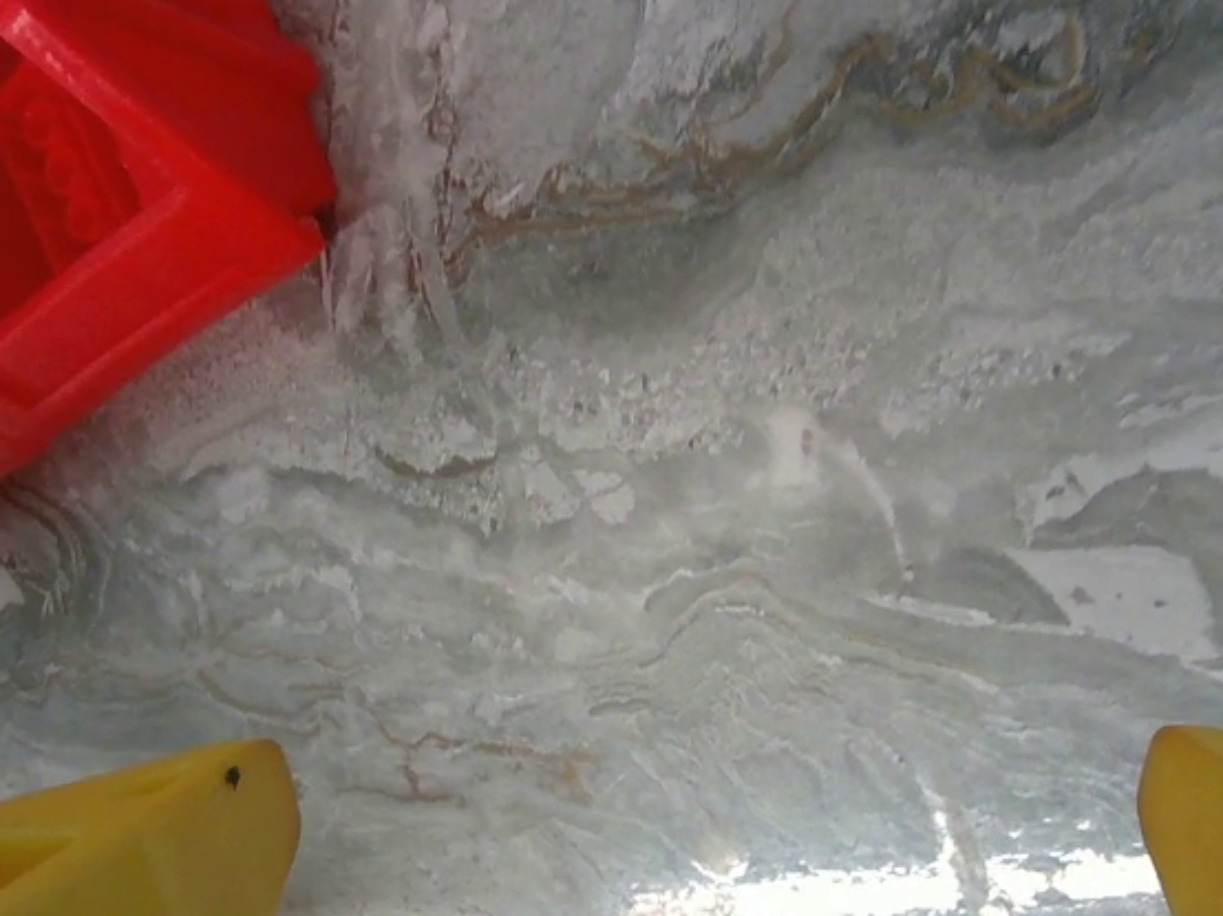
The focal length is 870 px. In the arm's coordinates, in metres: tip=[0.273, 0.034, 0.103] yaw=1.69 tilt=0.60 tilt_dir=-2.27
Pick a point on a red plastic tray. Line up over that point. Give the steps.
Red plastic tray: at (135, 182)
Where the gripper would land: (904, 613)
Gap right in the image ≈ -0.180 m
Gap up in the image ≈ 0.103 m
Image right, in the arm's axes = (cos(yaw), sin(yaw)) = (cos(1.69), sin(1.69)) = (-0.119, 0.993)
Image up, in the arm's axes = (-sin(yaw), cos(yaw)) = (-0.993, -0.119)
Move = gap right · image right + gap up · image up = -0.180 · (-0.119, 0.993) + 0.103 · (-0.993, -0.119) = (-0.081, -0.191) m
Goal = tip + move = (0.273, 0.034) + (-0.081, -0.191) = (0.192, -0.157) m
Distance to move = √((-0.081)² + (-0.191)²) = 0.207 m
Lined up already (within 0.02 m)? 0.207 ≥ 0.02, so no
